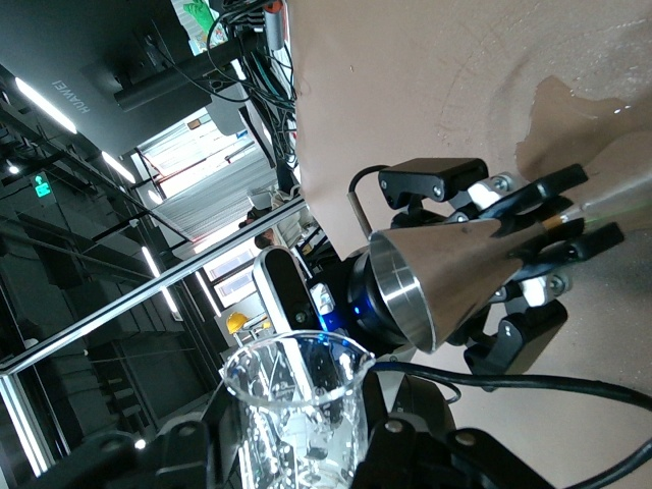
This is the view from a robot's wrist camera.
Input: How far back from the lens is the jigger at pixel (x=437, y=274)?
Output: 13.2 centimetres
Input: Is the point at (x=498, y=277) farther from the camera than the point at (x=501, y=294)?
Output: no
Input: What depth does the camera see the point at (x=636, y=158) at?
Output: 17.2 centimetres
